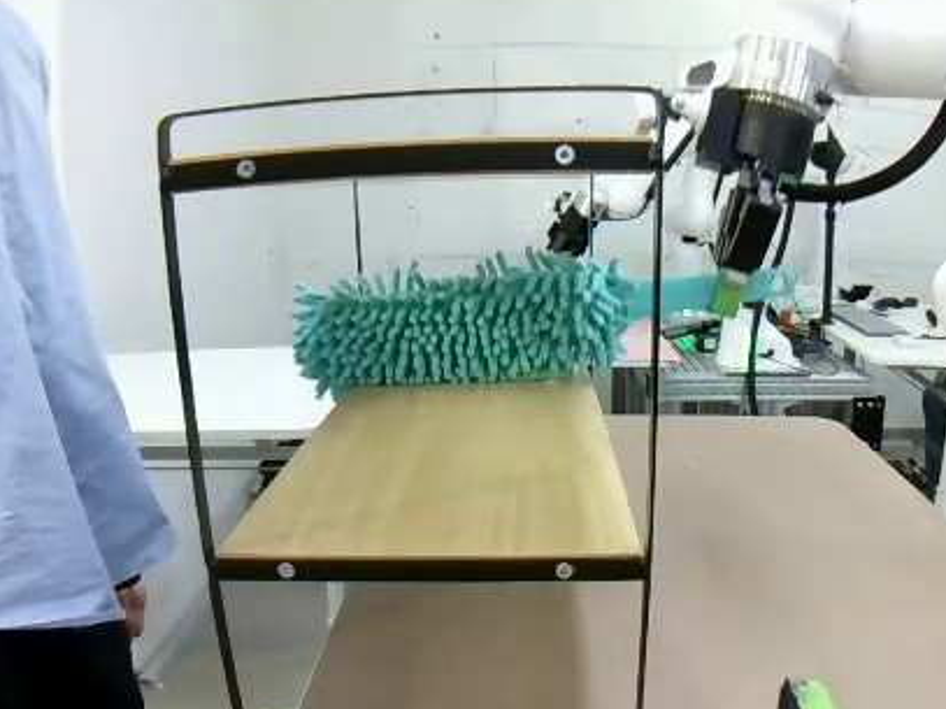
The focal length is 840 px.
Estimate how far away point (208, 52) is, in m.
2.553
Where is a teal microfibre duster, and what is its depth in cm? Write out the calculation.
Pixel: (549, 317)
Edge pixels: (297, 332), (628, 309)
Apparent size = sqrt((628 - 297)^2 + (332 - 309)^2) = 332 px
True size ≈ 27.1 cm
Distance from the camera = focal length * true size / apparent size = 840 * 27.1 / 332 = 68.6 cm
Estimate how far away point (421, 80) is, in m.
3.341
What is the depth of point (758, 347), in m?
2.055
